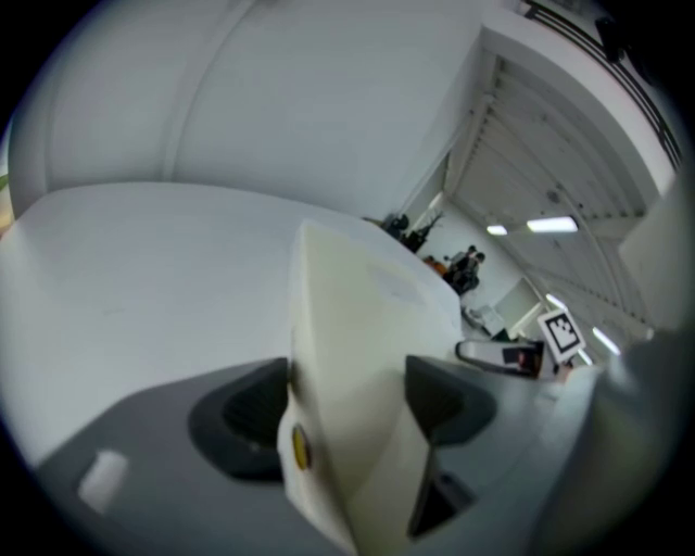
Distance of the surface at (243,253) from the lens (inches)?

7.5 in

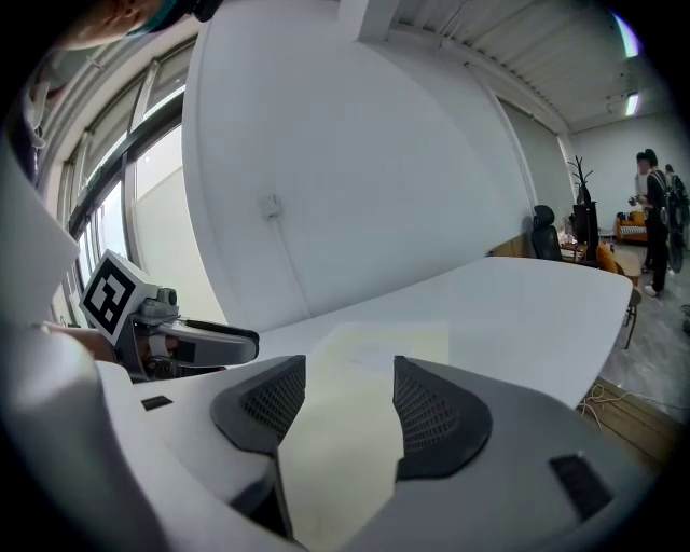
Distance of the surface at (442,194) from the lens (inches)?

28.0 in

